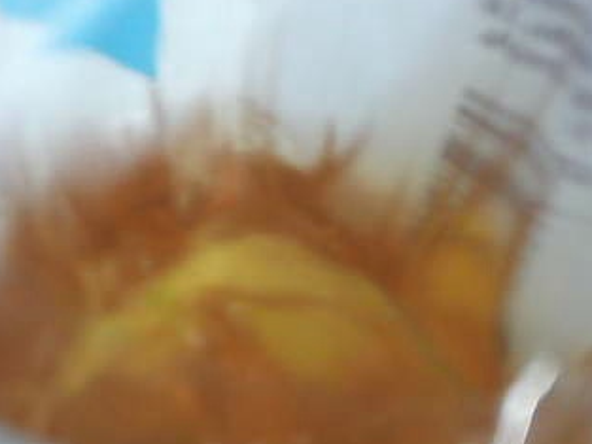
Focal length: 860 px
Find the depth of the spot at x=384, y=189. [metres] approximately 0.224 m
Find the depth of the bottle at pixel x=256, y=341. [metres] approximately 0.189 m
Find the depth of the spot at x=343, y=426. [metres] approximately 0.178 m
